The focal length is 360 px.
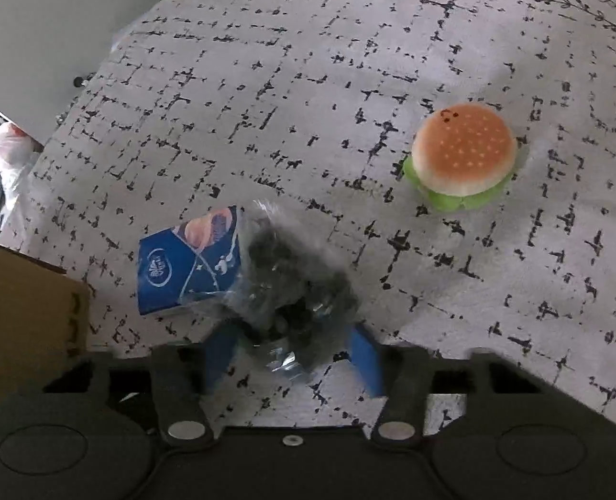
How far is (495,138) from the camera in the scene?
0.494 ft

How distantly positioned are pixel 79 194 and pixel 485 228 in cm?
30.7

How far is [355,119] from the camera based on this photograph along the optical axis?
0.683 ft

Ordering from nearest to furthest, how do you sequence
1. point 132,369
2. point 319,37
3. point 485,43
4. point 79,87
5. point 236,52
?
point 132,369 → point 485,43 → point 319,37 → point 236,52 → point 79,87

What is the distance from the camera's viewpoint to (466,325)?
0.501ft

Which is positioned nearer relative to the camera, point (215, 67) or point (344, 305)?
point (344, 305)

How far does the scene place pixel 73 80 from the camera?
3.185 ft

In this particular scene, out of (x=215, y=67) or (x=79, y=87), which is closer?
(x=215, y=67)

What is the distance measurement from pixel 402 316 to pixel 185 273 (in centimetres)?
11.5

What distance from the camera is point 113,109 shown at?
0.935ft

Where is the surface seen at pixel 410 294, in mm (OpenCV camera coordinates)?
(50, 22, 169)

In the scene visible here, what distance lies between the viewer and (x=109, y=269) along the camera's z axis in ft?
0.764

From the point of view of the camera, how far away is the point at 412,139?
19.2 cm

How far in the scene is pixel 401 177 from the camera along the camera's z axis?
0.626 feet

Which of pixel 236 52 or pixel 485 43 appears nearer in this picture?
pixel 485 43

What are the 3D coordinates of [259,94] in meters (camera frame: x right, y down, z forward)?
(-0.034, -0.111, 0.238)

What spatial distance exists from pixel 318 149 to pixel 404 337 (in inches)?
4.71

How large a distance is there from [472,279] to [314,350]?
3.26 inches

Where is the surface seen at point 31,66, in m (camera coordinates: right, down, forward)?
(-0.916, -0.610, 0.804)

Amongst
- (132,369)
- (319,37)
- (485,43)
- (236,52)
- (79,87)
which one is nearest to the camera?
(132,369)

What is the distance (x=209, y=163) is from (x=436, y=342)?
0.597 ft

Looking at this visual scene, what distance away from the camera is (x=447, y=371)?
8.0 centimetres

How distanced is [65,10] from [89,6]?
0.096 m
